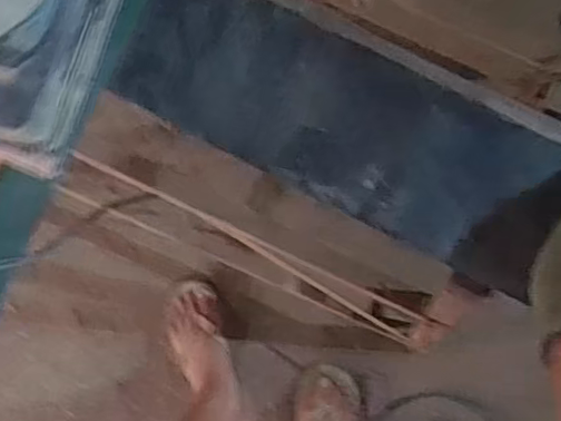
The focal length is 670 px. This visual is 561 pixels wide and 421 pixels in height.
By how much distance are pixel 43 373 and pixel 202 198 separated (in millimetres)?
497

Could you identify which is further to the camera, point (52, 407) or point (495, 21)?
point (52, 407)

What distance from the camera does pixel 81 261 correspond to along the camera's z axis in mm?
1296

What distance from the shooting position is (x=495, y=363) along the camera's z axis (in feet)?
3.967

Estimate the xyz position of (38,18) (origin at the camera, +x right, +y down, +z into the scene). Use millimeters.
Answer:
(-128, -102, 347)

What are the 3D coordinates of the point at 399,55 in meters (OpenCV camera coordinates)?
(0.097, -0.128, 0.559)

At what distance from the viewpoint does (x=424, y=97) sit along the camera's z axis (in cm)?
55.3

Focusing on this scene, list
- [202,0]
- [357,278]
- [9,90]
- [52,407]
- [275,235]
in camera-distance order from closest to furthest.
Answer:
[9,90] → [202,0] → [357,278] → [275,235] → [52,407]

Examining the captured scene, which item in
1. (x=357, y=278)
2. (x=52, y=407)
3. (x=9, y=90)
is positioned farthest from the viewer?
(x=52, y=407)

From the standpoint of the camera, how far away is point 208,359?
49.27 inches

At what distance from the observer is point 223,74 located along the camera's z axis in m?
0.565

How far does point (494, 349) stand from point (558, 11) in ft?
1.919

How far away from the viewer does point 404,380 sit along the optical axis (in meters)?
1.332

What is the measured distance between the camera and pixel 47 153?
16.60 inches

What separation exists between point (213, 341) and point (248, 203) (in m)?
0.265

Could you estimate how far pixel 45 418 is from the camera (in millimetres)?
1340

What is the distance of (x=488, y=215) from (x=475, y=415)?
833mm

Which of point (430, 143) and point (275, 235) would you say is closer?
point (430, 143)

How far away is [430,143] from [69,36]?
308 millimetres

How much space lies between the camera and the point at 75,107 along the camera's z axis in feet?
1.390

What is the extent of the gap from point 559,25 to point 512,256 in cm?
74.8

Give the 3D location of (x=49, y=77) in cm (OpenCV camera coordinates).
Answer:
(-13.6, -7.8, 38.5)

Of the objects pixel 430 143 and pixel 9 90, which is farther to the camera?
pixel 430 143
